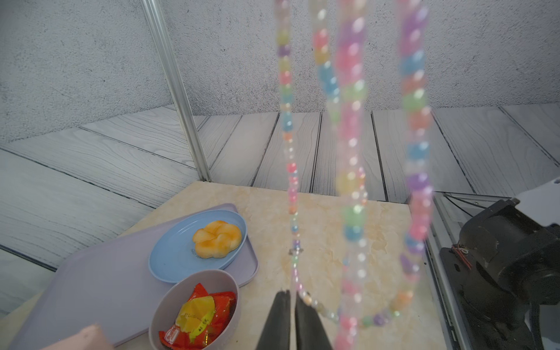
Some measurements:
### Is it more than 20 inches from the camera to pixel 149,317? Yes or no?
No.

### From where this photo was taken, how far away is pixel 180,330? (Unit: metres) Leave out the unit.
0.247

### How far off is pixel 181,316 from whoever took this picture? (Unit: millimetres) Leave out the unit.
258

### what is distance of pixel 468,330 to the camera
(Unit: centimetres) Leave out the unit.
26.5

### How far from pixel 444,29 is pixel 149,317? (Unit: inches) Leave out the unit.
29.0

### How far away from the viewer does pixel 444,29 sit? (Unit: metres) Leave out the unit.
0.400

